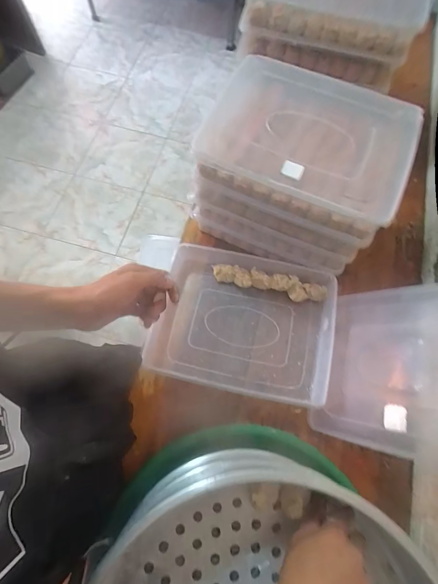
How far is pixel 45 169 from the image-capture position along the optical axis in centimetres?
180.3

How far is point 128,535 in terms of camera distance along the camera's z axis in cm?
33.1

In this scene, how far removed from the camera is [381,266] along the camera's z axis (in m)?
0.778

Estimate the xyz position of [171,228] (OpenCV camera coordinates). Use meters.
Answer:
(-0.243, -0.326, 1.636)

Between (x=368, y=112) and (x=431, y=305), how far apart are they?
37.4 cm

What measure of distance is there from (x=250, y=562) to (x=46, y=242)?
1633 mm

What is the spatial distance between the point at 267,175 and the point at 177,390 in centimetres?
45.6

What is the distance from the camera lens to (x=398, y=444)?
1.676 ft

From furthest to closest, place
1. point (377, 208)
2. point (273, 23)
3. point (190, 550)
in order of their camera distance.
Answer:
1. point (273, 23)
2. point (377, 208)
3. point (190, 550)

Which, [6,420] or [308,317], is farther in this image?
[308,317]

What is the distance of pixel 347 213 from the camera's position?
0.524 metres

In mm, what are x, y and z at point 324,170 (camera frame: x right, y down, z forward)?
(190, -218, 571)

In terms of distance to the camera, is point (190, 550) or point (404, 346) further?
point (404, 346)

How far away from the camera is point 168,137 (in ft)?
6.127

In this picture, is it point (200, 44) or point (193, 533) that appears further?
point (200, 44)

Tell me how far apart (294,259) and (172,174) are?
1.267 m

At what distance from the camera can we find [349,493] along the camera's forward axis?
355 mm

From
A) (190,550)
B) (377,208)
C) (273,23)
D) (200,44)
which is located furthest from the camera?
(200,44)

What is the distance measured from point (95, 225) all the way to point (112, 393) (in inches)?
51.73

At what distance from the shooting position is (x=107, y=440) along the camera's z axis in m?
0.438

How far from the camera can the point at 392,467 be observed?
63.0 centimetres

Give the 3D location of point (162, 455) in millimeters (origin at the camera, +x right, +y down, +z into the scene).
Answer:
(-102, 294, 571)

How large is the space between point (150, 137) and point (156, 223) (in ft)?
1.991
